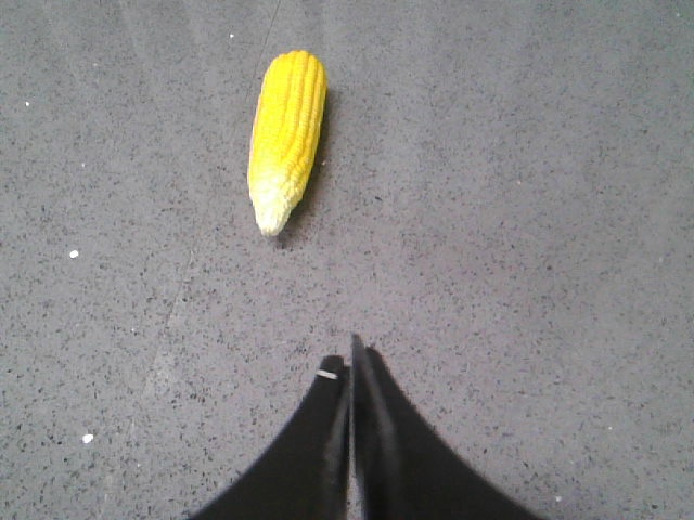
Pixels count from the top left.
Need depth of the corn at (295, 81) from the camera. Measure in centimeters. Maybe 41.0 centimeters.
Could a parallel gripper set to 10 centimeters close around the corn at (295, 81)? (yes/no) Yes
